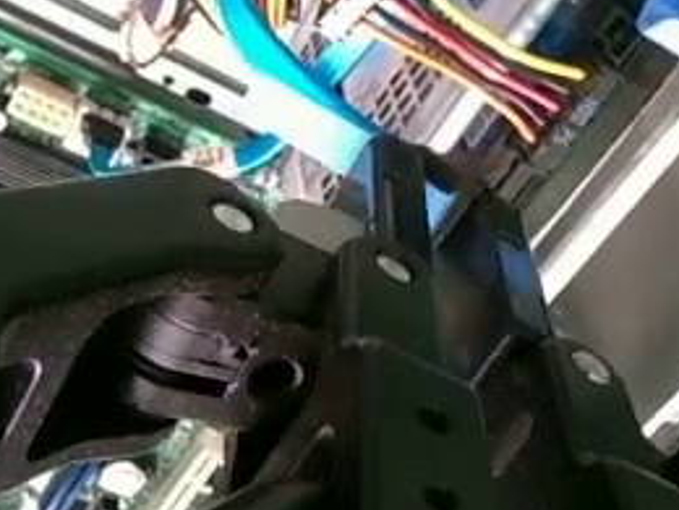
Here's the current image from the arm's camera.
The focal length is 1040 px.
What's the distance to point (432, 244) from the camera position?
Maybe 13.7 cm.
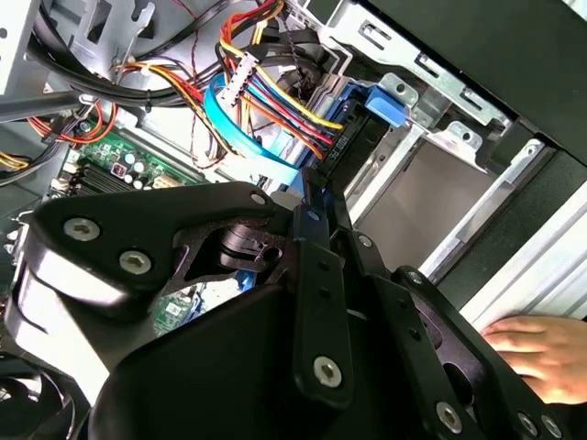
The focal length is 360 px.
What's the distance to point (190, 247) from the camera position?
Maybe 9.6 cm.
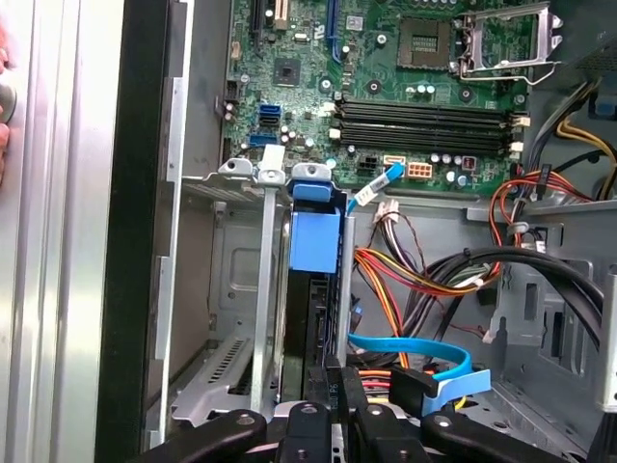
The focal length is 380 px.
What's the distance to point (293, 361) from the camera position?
Maybe 17.7 cm.
